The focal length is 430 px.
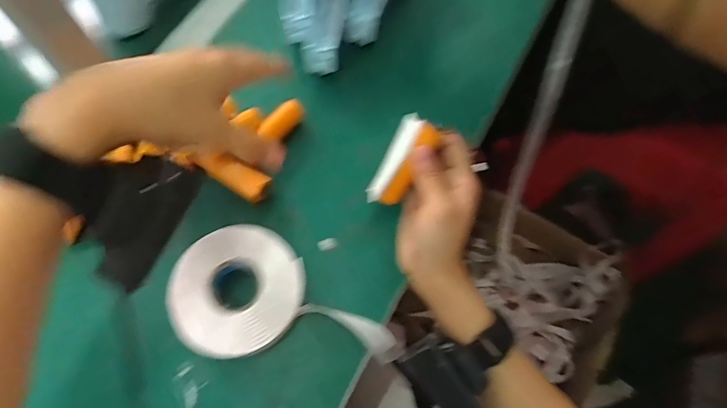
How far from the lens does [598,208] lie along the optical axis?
3.728 ft

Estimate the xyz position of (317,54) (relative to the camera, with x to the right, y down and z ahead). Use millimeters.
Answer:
(-45, -142, 413)

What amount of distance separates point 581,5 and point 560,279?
47.6 centimetres

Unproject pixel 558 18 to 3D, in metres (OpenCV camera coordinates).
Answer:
(0.259, -0.247, 0.598)

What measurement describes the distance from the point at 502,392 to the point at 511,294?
1.697 feet

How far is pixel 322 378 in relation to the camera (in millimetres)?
343

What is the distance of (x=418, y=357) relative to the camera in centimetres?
32.1

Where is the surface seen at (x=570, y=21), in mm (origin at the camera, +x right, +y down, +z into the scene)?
(273, -241, 596)

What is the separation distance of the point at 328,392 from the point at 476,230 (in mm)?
622

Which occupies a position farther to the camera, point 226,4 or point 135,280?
point 226,4

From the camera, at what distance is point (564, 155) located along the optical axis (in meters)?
1.009

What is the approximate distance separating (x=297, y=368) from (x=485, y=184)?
594 millimetres

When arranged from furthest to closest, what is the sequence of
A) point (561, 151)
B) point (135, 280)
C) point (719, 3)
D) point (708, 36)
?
point (561, 151) > point (708, 36) > point (719, 3) > point (135, 280)

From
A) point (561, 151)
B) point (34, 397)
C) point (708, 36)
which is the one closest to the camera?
point (34, 397)

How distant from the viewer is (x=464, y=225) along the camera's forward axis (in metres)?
0.328

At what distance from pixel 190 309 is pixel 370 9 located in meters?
0.328

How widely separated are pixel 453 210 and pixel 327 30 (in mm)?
219

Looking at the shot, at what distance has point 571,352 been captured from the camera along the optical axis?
785 mm

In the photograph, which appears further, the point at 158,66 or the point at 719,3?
the point at 719,3

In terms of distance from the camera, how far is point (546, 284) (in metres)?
0.791

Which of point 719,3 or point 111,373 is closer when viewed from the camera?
point 111,373

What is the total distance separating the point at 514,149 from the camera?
0.737m

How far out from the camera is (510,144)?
74.0 centimetres
